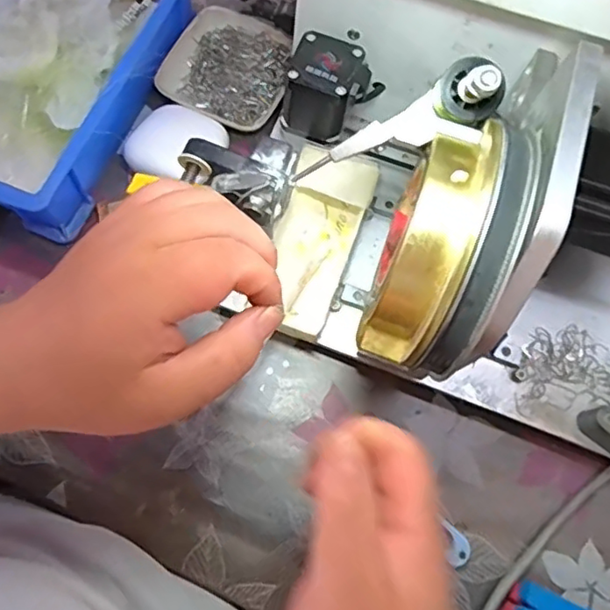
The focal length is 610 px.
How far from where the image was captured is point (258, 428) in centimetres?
41.3

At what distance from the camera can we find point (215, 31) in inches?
18.83

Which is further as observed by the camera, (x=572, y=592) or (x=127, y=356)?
(x=572, y=592)

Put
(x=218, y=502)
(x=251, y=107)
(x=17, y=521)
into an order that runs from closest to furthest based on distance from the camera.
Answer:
(x=17, y=521)
(x=218, y=502)
(x=251, y=107)

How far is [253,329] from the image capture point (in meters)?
0.243

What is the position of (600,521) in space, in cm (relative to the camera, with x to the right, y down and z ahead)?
(18.2, 13.2, 41.4)

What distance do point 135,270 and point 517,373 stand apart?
0.931 ft

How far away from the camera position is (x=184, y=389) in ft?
0.766

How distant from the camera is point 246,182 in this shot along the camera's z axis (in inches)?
12.21

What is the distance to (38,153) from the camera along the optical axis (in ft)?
1.477

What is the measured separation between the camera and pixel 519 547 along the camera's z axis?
406mm

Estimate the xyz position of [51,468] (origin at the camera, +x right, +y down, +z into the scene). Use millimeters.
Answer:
(-164, 104, 393)

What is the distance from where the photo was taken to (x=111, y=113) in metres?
0.402

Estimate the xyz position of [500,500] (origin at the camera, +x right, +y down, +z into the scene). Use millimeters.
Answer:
(123, 122, 416)

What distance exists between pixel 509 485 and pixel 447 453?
0.140ft

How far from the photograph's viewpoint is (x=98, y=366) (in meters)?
0.217

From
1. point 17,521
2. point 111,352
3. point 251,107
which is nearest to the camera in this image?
point 111,352

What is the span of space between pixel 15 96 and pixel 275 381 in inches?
11.38

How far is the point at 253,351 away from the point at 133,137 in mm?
271

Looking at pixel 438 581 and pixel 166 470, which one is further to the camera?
pixel 166 470

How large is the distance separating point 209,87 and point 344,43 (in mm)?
142

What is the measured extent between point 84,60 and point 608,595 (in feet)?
1.636

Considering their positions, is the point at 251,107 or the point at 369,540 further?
the point at 251,107
